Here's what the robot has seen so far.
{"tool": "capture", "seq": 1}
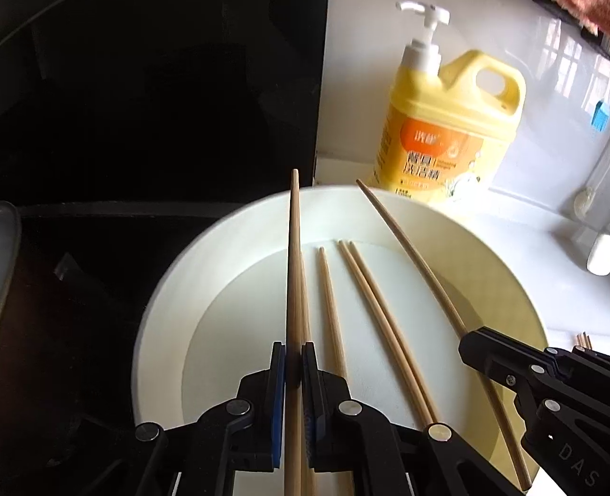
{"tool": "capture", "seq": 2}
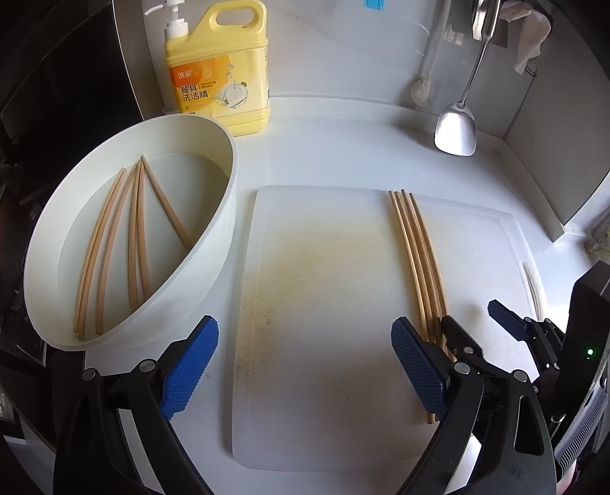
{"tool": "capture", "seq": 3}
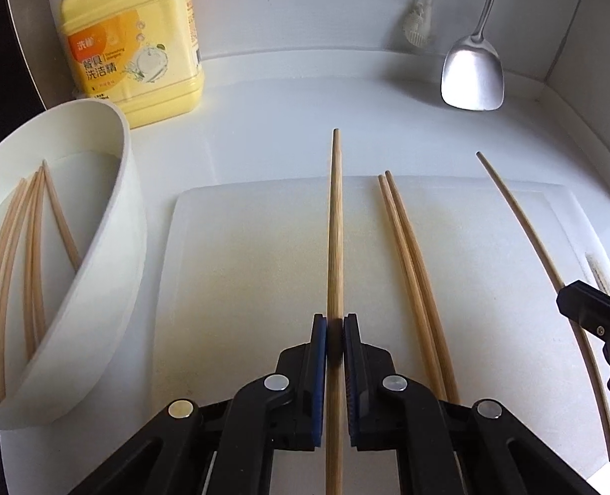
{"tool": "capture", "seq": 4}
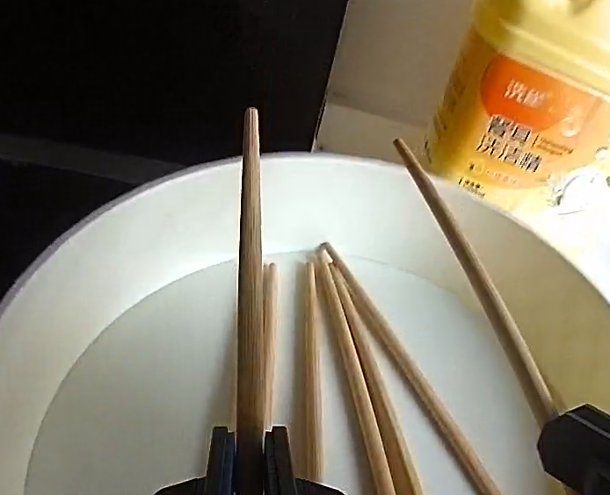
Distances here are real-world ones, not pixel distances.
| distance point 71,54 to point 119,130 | 57 mm |
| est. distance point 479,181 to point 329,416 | 160 mm |
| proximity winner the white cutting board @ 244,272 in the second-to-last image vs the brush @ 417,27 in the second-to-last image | The white cutting board |
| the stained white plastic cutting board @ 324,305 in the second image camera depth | 186 mm |
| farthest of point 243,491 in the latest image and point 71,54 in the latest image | Point 71,54 in the latest image |
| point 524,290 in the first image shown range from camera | 185 mm |
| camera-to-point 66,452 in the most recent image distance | 184 mm |
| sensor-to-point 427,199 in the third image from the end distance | 253 mm |
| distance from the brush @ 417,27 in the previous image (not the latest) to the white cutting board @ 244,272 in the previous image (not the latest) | 350 mm |
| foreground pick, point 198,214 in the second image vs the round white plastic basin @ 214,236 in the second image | The round white plastic basin @ 214,236 in the second image |
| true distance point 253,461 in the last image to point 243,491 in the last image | 7 mm |
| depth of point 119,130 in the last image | 313 mm |
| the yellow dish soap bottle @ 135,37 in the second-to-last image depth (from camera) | 206 mm |
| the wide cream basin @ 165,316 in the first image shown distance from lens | 165 mm |
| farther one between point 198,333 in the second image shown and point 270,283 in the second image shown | Point 270,283 in the second image shown |
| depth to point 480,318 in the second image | 180 mm |
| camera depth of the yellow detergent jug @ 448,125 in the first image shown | 222 mm |
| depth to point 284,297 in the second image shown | 188 mm |
